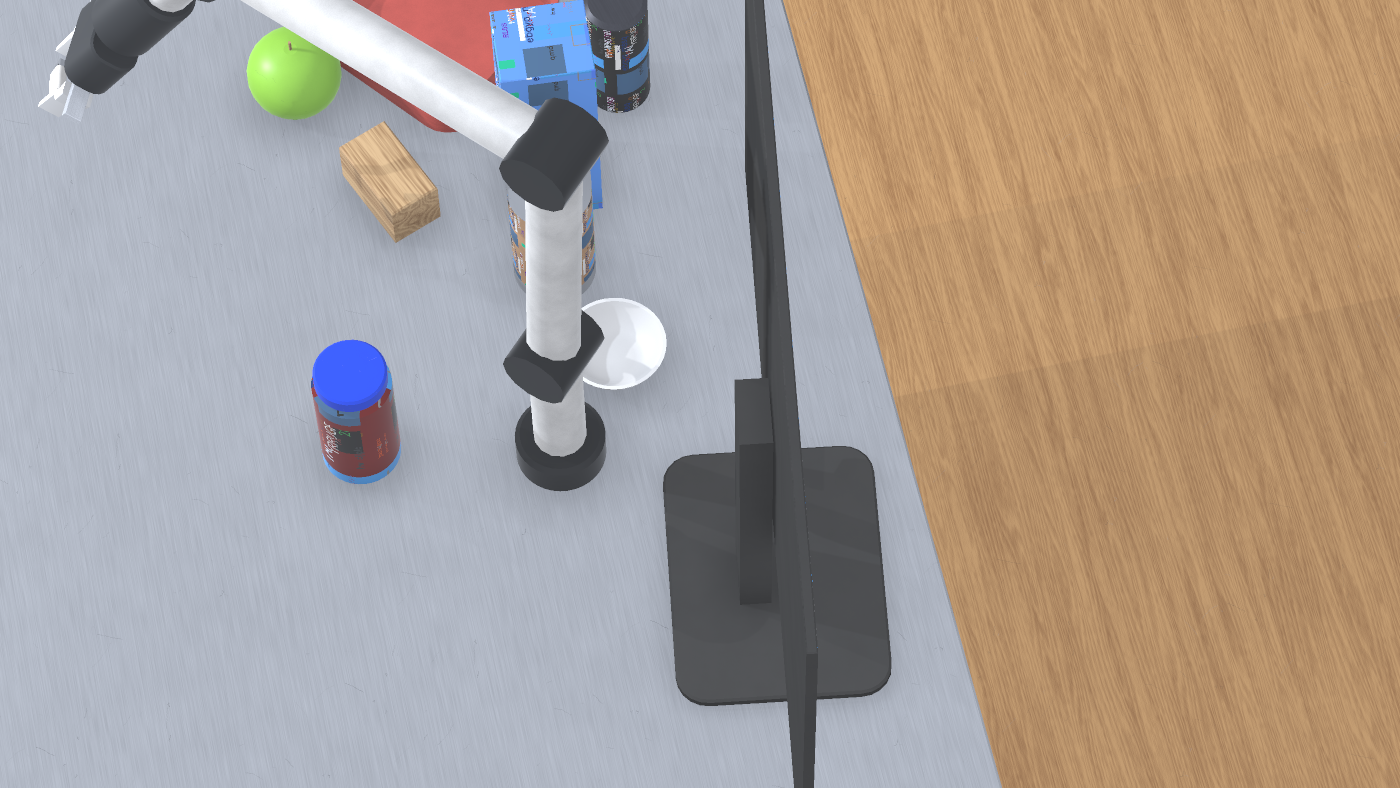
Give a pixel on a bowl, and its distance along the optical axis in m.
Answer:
(624, 344), 3.777 m

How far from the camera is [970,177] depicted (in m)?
4.804

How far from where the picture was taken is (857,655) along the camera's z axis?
11.924 ft

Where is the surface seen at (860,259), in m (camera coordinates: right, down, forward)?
(0.165, -0.138, 4.758)

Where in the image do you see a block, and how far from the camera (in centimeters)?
(390, 181), 380.3 centimeters

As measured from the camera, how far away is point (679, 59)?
391.3 centimetres

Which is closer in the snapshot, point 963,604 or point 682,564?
point 682,564

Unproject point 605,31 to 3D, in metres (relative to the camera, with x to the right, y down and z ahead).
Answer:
(-0.077, -0.296, 3.775)

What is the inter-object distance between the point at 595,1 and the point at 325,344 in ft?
1.171

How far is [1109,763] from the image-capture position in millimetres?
4486

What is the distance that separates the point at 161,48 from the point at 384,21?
56.8 centimetres

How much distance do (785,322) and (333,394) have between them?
52.2 cm

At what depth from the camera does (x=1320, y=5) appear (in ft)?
16.083

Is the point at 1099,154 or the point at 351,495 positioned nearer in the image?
the point at 351,495

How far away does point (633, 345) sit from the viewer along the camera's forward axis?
3.776m

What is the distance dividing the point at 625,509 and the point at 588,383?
0.356 ft

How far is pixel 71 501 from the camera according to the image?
3.717 m

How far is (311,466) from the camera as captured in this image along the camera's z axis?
373.0 centimetres

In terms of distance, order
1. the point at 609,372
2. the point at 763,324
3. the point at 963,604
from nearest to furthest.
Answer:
the point at 763,324
the point at 609,372
the point at 963,604
